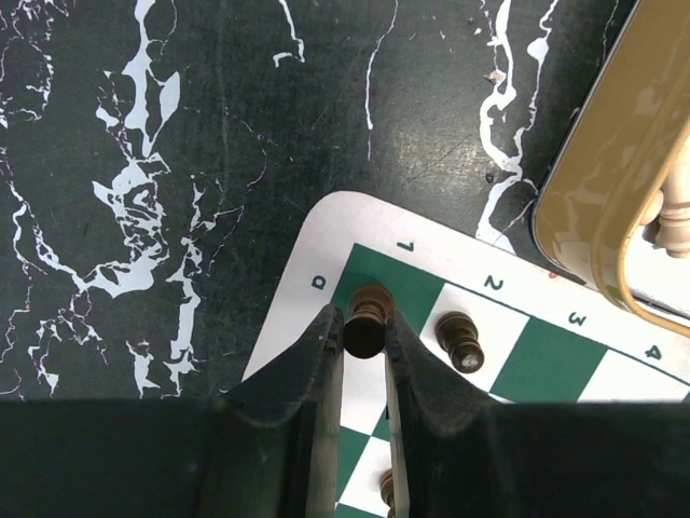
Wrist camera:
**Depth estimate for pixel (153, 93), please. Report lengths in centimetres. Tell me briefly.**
The z-distance from the camera to pixel (153, 93) is 16.1 centimetres.

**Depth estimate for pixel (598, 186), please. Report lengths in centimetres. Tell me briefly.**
The z-distance from the camera to pixel (598, 186) is 12.9 centimetres.

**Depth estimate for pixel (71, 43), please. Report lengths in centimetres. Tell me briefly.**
The z-distance from the camera to pixel (71, 43) is 15.7 centimetres.

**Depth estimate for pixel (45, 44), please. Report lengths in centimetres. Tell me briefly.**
The z-distance from the camera to pixel (45, 44) is 15.8 centimetres.

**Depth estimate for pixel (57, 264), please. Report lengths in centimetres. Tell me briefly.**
The z-distance from the camera to pixel (57, 264) is 17.8 centimetres.

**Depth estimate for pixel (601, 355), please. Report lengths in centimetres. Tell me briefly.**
The z-distance from the camera to pixel (601, 355) is 18.1 centimetres.

